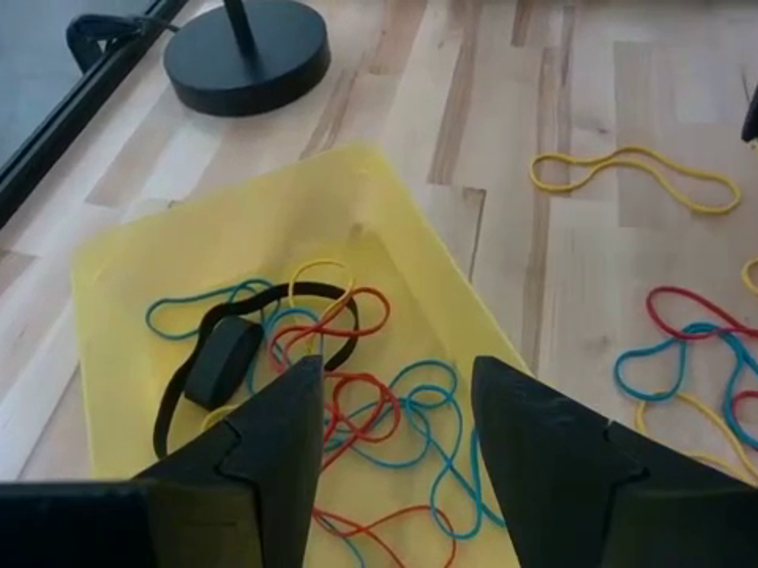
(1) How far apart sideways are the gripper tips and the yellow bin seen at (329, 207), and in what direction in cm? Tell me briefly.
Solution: Something like 2.7 centimetres left.
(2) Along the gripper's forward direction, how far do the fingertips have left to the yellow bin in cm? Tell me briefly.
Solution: I'd say 23.8 centimetres.
